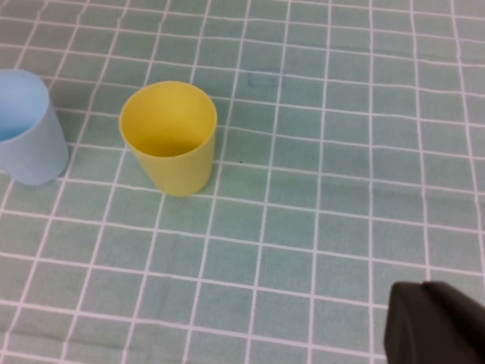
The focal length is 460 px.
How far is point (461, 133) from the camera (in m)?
0.476
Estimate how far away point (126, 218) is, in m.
0.421
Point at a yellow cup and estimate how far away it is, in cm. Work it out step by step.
Pixel: (170, 136)
Edge pixels: (145, 87), (209, 181)
Size in pixels = sqrt((209 - 145)^2 + (181 - 87)^2) = 114 px
True size: about 10.3 cm
Depth = focal length * true size / size in pixels = 460 * 10.3 / 114 = 41.6 cm
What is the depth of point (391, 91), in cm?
50.2
